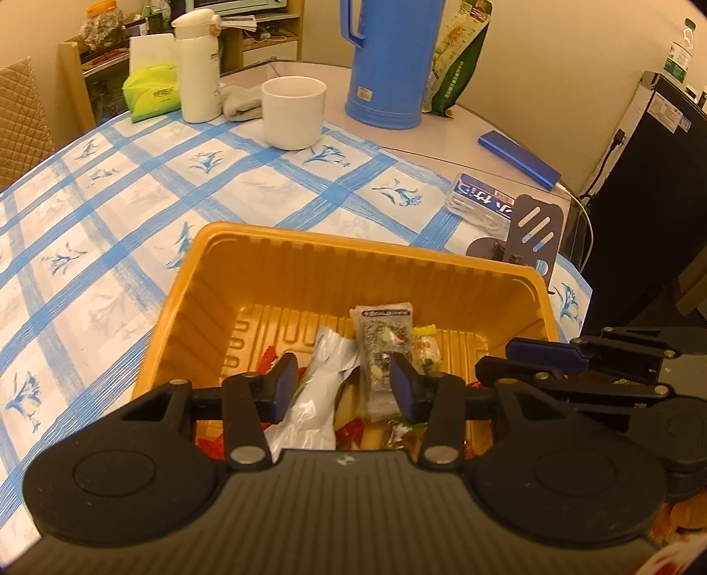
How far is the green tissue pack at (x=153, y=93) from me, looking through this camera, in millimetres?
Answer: Roughly 425 mm.
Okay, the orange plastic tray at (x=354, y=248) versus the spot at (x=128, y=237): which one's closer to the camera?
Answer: The orange plastic tray at (x=354, y=248) sits closer.
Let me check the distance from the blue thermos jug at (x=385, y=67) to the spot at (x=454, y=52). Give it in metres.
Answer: Estimated: 0.16 m.
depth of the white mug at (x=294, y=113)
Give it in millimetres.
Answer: I'd estimate 364 mm.
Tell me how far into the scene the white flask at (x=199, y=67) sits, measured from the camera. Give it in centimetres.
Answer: It's about 38 cm away.
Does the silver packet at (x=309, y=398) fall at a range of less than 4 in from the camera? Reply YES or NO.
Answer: NO.
